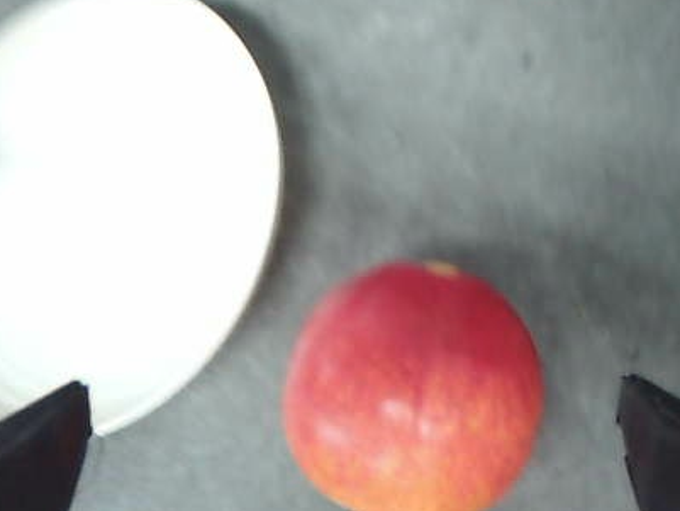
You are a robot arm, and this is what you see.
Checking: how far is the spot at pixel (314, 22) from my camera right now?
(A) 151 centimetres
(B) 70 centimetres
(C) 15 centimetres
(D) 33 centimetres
D
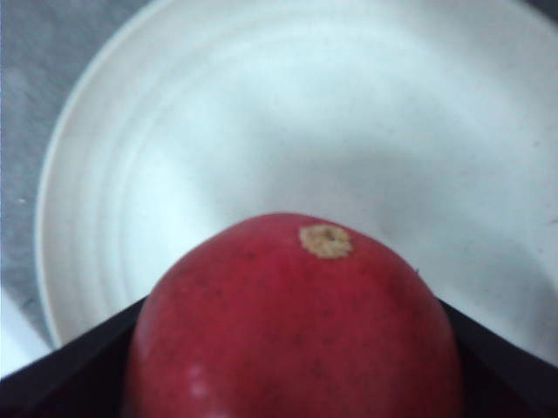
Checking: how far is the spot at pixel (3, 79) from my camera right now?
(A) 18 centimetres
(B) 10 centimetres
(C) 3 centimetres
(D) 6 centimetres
A
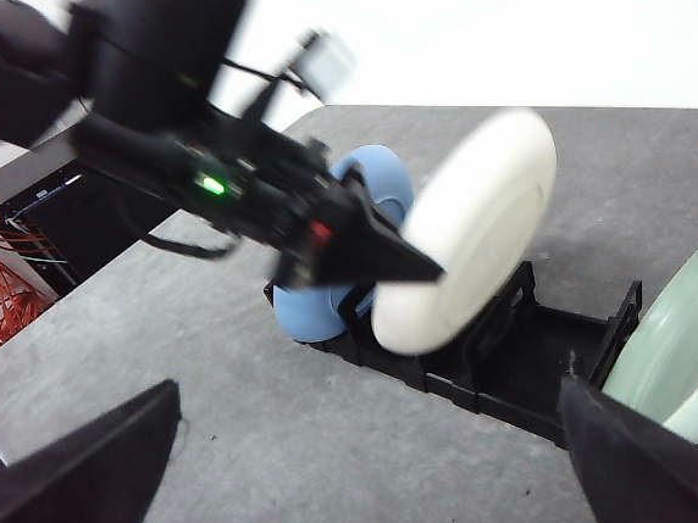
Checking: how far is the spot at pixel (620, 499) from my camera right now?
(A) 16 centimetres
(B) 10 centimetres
B
